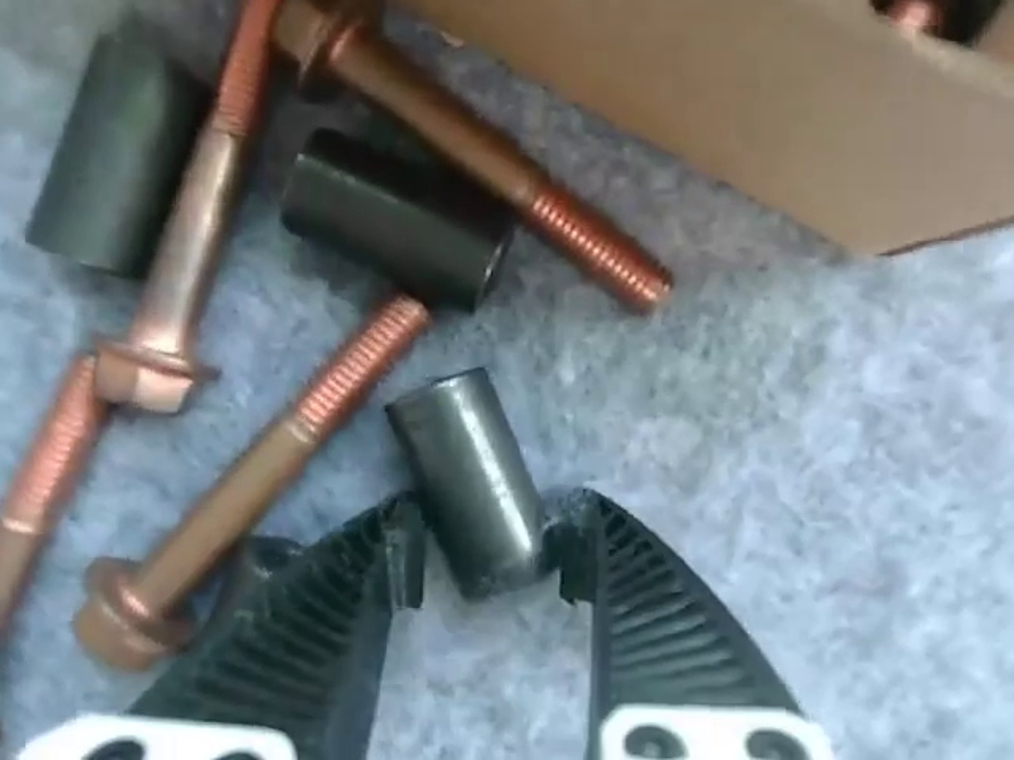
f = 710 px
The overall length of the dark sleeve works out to 3 centimetres.
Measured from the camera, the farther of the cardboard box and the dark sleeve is the dark sleeve.
